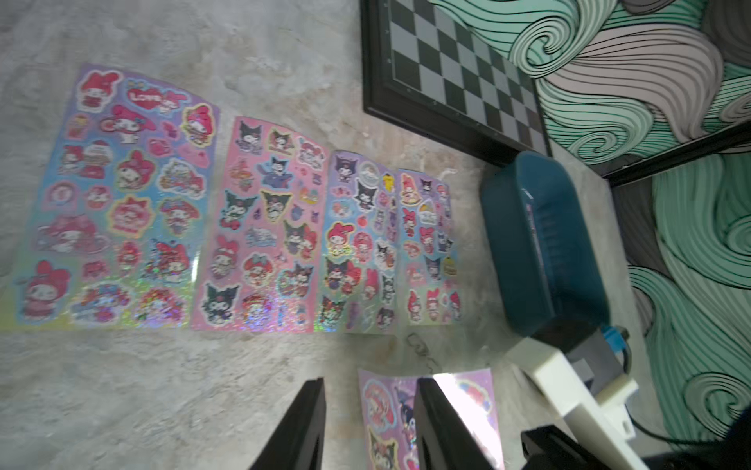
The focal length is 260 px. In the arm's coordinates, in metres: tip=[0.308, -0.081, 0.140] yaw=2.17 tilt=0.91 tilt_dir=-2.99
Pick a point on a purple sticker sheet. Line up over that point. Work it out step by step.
Purple sticker sheet: at (113, 237)
Spot straight below the gripper: (285, 359)
Offset right in the picture ≈ -0.119 m
Offset up in the picture ≈ 0.074 m
Picture right, in the arm's axes = (cos(yaw), sin(yaw)) = (cos(2.17), sin(2.17)) = (-0.564, 0.826)
Picture up, in the arm's axes = (-sin(yaw), cos(yaw)) = (-0.826, -0.564)
Move = offset right * picture right + offset up * picture up = -0.119 * (-0.564, 0.826) + 0.074 * (-0.826, -0.564) = (0.006, -0.140) m
Goal = tip + move = (0.308, -0.081) + (0.006, -0.140) = (0.314, -0.221) m
Length of the move = sqrt(0.006^2 + (-0.140)^2) = 0.140 m
Lined up before moving (within 0.02 m)? 0.140 >= 0.02, so no
